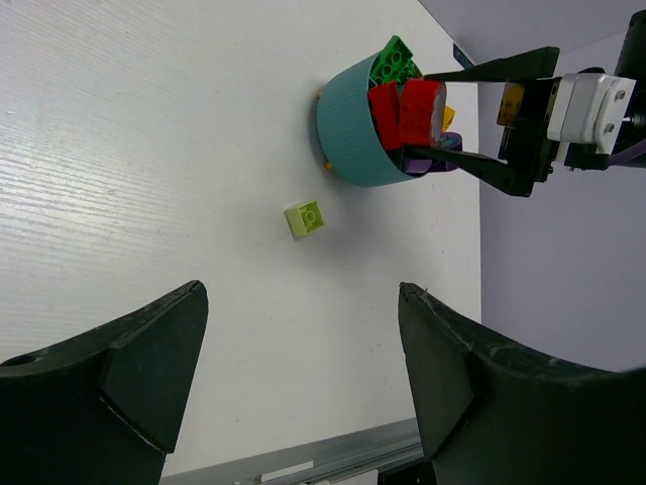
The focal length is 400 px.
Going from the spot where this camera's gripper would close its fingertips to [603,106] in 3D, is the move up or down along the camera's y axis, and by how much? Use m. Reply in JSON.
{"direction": "up", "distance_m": 0.103}

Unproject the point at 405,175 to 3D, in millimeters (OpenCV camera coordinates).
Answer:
(100, -79, 442)

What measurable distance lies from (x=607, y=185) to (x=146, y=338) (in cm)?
84.5

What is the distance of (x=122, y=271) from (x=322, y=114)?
0.896 feet

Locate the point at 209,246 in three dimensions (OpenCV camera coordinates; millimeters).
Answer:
(-99, 0, 371)

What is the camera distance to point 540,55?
0.288 meters

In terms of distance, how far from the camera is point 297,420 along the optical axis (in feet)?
1.407

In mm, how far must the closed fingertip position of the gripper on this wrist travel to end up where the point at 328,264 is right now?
332

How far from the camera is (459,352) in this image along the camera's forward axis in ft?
0.277

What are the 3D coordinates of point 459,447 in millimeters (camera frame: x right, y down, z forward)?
(31, 43, 85)

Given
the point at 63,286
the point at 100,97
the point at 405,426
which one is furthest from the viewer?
the point at 405,426

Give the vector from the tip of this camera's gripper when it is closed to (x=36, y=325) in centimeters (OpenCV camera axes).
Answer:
(-18.8, 3.8, 12.3)

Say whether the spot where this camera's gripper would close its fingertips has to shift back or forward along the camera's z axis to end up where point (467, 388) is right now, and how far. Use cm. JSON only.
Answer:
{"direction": "back", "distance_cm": 6.9}

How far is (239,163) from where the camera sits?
0.401 metres

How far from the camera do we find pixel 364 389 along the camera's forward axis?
20.12 inches

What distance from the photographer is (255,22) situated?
0.429 meters

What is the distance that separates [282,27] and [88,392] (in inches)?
18.69

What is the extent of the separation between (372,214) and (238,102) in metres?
0.239

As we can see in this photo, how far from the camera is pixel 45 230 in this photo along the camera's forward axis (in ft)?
0.919

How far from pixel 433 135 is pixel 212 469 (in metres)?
0.381

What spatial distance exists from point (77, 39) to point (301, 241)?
273 millimetres

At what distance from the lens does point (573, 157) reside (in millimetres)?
294

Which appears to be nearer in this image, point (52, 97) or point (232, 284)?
point (52, 97)

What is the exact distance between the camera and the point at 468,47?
808mm

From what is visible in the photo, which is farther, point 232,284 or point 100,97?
point 232,284

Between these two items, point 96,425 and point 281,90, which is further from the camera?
point 281,90

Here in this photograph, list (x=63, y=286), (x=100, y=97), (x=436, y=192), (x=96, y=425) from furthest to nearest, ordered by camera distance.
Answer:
(x=436, y=192), (x=100, y=97), (x=63, y=286), (x=96, y=425)
